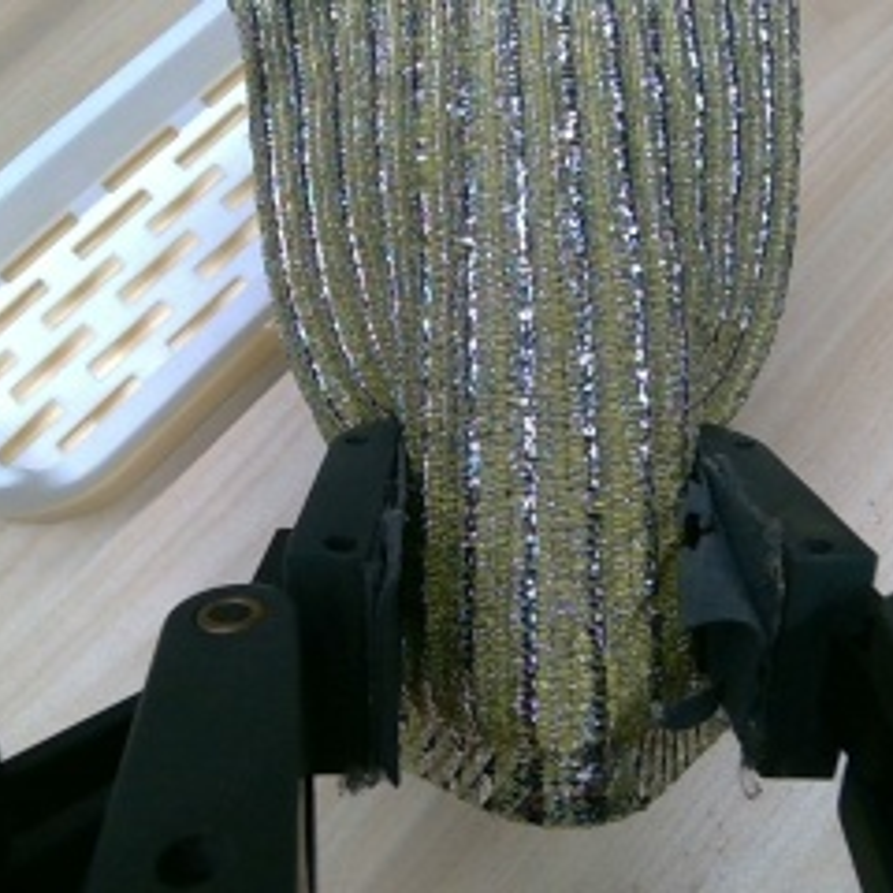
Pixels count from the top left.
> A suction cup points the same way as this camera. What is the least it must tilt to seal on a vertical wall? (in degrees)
72
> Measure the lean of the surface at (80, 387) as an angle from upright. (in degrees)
89
